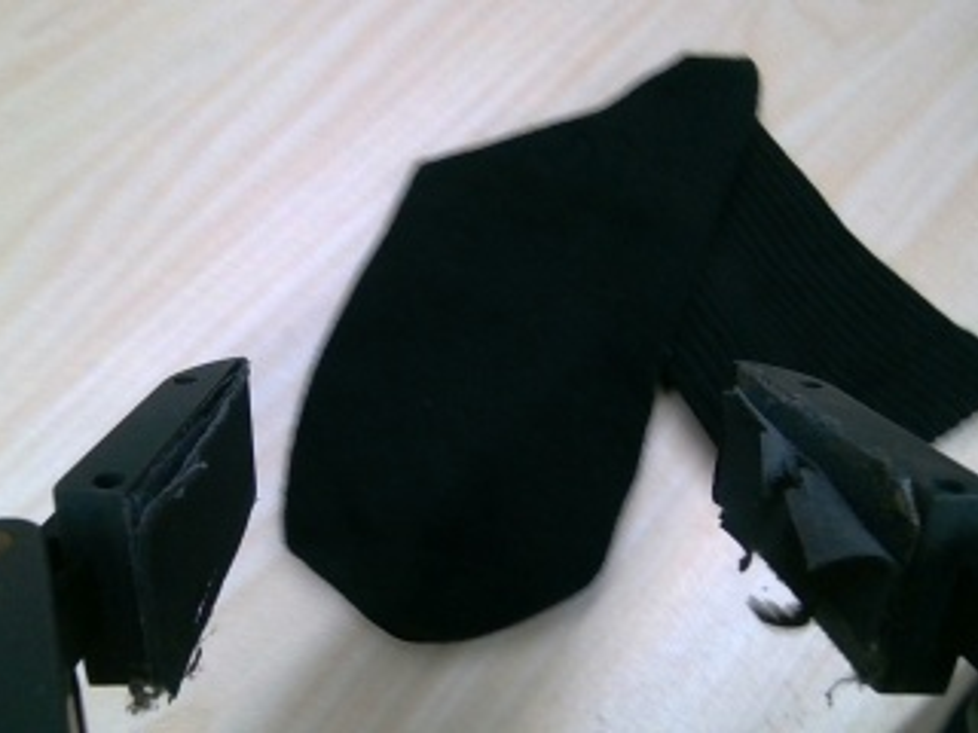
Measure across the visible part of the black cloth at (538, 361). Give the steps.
Actual span: about 16.2 cm
Edge pixels: (291, 474), (839, 225)
Span in the image = sqrt((839 - 291)^2 + (474 - 225)^2) = 602 px
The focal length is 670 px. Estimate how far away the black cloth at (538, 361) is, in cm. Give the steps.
Depth = focal length * actual span / span in the image = 670 * 16.2 / 602 = 18.0 cm
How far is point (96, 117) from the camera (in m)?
0.20
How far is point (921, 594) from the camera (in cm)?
6.6
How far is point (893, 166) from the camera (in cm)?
19.2
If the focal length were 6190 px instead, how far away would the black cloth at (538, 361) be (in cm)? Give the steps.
Depth = focal length * actual span / span in the image = 6190 * 16.2 / 602 = 166.6 cm
